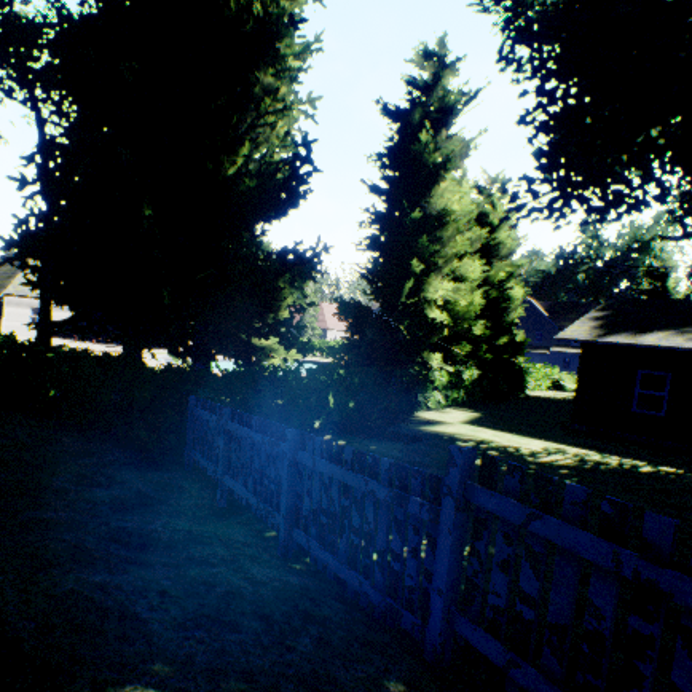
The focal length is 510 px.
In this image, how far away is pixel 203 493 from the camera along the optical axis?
27.5 ft

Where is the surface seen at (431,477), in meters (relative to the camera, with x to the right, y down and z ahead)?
(0.57, 0.89, 3.46)

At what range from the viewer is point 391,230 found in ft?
81.5

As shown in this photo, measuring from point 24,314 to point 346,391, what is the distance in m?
38.3

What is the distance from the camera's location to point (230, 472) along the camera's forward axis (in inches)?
290

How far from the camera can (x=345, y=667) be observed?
2910mm

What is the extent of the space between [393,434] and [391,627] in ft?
38.8

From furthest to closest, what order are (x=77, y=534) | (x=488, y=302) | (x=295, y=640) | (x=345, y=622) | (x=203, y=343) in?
(x=488, y=302), (x=203, y=343), (x=77, y=534), (x=345, y=622), (x=295, y=640)

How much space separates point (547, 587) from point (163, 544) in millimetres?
4196

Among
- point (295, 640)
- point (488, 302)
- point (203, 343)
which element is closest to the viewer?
point (295, 640)

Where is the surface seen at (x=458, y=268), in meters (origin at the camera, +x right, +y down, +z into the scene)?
(6.06, -4.18, 28.73)

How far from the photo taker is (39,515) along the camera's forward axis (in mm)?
6331

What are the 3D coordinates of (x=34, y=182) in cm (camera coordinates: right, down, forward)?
(-1287, -673, 2043)

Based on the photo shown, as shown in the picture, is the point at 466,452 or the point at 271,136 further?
the point at 271,136

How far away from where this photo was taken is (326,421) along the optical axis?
14.3m

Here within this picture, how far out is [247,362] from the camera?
20.7 metres

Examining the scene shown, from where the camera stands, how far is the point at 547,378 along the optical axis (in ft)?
137

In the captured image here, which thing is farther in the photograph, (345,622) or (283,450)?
(283,450)

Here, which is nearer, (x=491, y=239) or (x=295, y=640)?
(x=295, y=640)

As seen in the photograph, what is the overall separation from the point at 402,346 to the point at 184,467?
15185 mm

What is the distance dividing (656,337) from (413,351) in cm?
884

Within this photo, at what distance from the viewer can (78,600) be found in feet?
10.4

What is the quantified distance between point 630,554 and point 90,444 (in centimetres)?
1081
